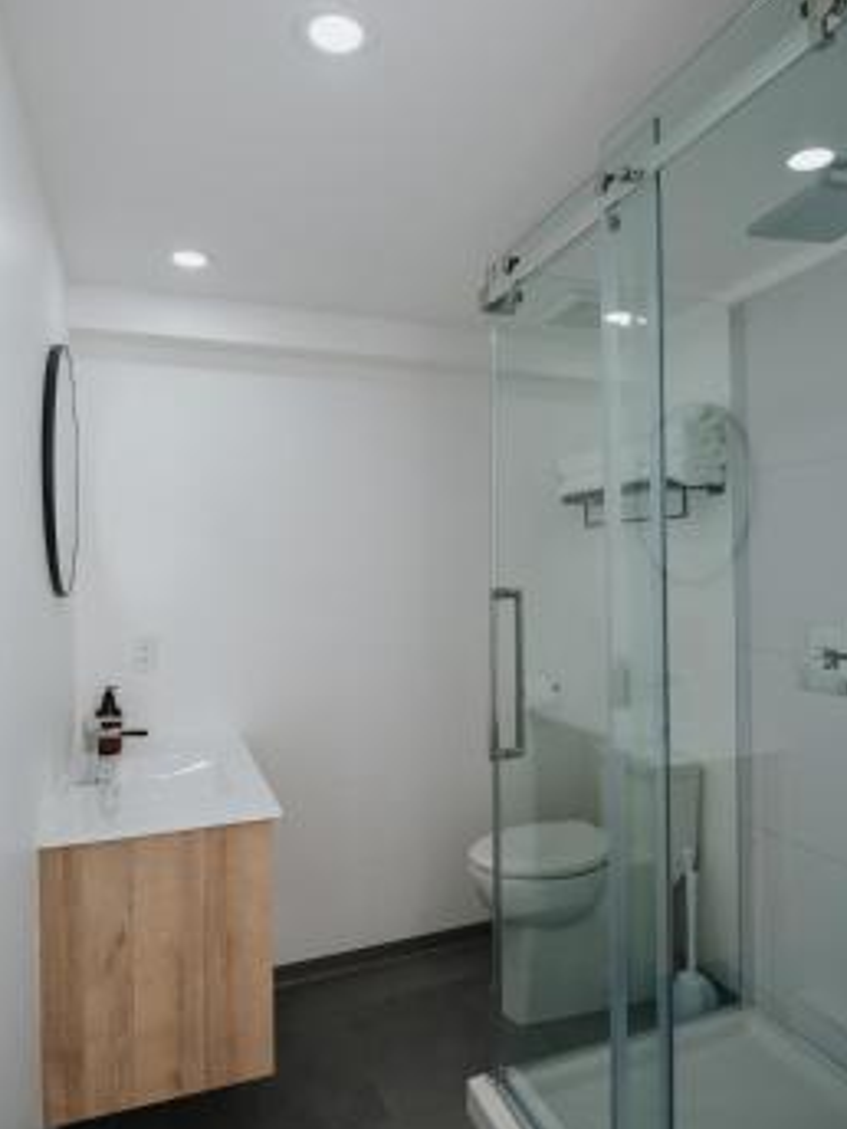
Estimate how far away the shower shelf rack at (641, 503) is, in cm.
146.6
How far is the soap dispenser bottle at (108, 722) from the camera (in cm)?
243.9
